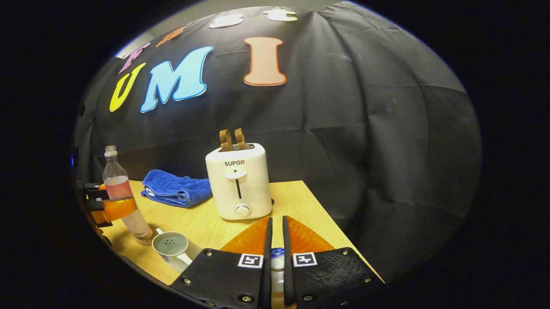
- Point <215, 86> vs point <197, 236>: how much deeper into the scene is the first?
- 20.2 centimeters
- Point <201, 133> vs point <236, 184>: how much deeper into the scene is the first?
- 18.4 centimeters
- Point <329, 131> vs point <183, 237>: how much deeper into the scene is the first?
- 31.4 centimeters
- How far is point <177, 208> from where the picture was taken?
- 28.4 centimeters
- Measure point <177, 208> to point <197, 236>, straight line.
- 15.0 centimeters
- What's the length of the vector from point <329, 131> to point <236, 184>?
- 35.4 centimeters
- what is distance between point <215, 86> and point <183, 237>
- 49.5 centimeters
